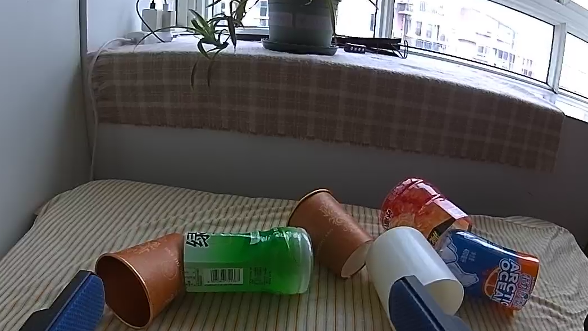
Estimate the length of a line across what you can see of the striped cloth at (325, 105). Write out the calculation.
Real size ≈ 13.6 cm
Opposite edges: (322, 140), (331, 56)
Size in the image = √((331 - 322)² + (140 - 56)²) = 84 px
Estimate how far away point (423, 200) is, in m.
0.357
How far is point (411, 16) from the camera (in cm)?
110.4
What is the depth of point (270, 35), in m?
0.625
